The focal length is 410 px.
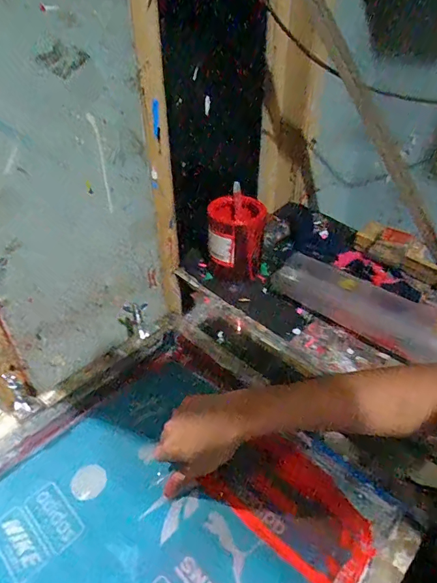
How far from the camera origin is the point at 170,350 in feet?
2.085

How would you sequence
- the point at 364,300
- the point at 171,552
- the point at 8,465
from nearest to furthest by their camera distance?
the point at 171,552
the point at 8,465
the point at 364,300

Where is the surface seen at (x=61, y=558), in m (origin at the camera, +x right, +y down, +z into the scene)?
(-0.170, 0.289, 0.451)

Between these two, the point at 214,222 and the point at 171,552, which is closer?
the point at 171,552

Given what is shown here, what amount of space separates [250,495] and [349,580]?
0.130 metres

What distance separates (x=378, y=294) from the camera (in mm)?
688

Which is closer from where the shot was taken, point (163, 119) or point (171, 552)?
point (171, 552)

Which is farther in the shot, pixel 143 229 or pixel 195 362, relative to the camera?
pixel 143 229

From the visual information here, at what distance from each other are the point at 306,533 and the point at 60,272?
49.7 centimetres

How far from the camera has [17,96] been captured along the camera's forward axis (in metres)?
0.482

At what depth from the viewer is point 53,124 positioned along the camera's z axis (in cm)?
52.5

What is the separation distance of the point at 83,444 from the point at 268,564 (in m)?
0.268

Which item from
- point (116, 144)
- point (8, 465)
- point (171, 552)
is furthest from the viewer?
point (116, 144)

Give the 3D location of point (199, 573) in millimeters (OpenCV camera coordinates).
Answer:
(-19, 298, 438)

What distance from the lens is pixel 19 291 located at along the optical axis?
0.605m

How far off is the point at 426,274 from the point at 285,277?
27.6cm

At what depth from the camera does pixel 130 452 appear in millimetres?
533

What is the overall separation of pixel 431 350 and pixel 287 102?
0.500 meters

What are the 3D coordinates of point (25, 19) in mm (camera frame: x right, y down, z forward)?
(-218, -307, 453)

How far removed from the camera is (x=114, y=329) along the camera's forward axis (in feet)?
2.514

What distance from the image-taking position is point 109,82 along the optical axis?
552 millimetres

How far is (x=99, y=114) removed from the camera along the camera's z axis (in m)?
0.565

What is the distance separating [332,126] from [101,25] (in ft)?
1.327
